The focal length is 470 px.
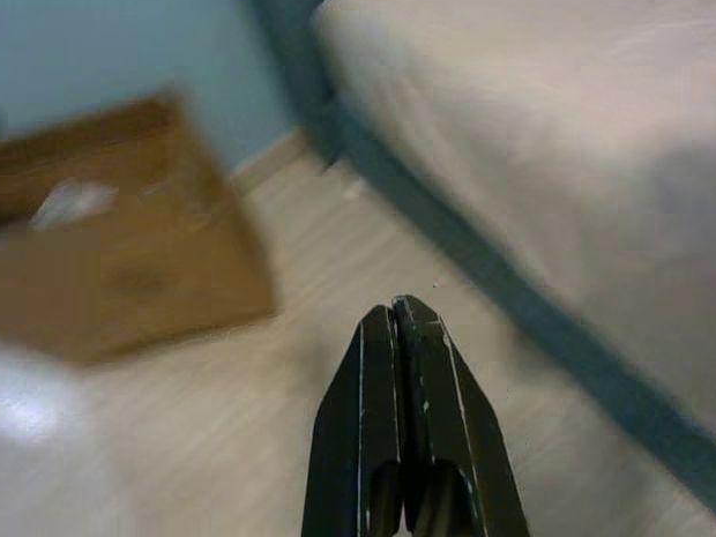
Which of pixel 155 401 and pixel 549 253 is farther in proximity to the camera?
pixel 155 401

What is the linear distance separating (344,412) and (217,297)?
745mm

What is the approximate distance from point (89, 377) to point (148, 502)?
0.841 ft

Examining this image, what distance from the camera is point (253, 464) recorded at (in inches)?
30.04

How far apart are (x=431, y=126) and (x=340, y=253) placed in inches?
14.83

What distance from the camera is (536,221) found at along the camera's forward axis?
21.15 inches

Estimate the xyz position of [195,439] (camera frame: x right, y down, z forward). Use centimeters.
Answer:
(-27.2, 28.7, 79.3)

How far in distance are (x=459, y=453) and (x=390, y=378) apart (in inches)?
0.66

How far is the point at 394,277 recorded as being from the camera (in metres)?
0.89

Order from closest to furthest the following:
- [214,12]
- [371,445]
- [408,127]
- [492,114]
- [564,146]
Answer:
[371,445] < [564,146] < [492,114] < [408,127] < [214,12]

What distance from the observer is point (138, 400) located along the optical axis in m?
0.83

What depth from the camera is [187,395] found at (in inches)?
32.54

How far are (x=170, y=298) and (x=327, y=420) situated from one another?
2.453 ft

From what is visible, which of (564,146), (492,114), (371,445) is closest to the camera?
(371,445)

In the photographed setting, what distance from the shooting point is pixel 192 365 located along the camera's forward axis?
0.85 metres

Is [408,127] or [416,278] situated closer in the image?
[408,127]

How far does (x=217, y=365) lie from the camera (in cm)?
84.6

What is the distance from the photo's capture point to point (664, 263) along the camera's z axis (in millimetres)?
422

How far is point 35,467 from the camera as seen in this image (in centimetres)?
80.3

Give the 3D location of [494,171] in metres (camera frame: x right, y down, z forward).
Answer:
(0.165, -0.117, 0.557)

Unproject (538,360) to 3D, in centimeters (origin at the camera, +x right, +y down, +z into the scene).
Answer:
(30.5, 15.4, 78.2)

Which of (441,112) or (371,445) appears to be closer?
(371,445)

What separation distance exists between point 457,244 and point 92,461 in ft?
2.34
